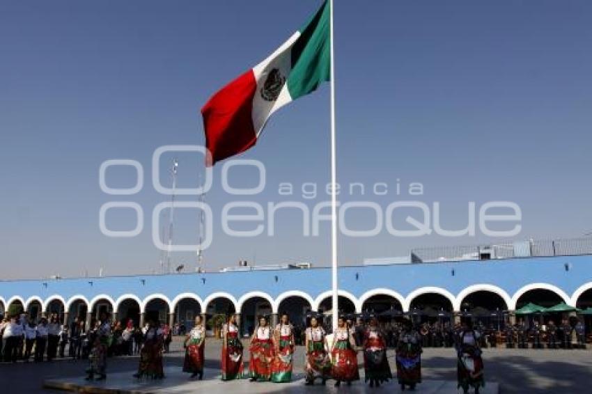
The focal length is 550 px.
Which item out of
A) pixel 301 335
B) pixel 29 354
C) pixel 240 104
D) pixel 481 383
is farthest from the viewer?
pixel 301 335

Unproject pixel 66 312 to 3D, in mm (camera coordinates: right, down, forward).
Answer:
(-19838, 9964, 47469)

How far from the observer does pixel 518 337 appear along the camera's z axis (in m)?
27.4

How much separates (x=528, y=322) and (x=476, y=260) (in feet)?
14.8

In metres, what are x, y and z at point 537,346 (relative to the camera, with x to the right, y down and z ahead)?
(12.00, 7.43, 27.31)

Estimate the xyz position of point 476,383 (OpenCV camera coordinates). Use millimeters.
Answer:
(3532, 3669, 10773)

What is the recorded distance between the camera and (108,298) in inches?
1793

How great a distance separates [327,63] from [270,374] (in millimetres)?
7484

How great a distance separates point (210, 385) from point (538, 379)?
8.09m

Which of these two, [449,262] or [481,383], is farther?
[449,262]

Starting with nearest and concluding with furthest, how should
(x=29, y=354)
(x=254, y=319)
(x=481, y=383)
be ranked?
(x=481, y=383) → (x=29, y=354) → (x=254, y=319)

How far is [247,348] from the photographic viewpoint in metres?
29.7

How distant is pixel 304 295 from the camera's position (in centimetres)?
3662

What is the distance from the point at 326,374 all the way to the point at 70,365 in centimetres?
1049

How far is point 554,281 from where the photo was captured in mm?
29500

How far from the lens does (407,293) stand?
3338 cm

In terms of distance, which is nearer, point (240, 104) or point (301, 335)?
point (240, 104)

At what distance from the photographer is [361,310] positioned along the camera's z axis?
34469 mm

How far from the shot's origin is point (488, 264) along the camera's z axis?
31.4 m

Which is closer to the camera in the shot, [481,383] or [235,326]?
[481,383]

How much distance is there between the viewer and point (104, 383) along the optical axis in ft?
40.9

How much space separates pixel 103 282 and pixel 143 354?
35373 mm

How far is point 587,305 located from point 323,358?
75.5 ft
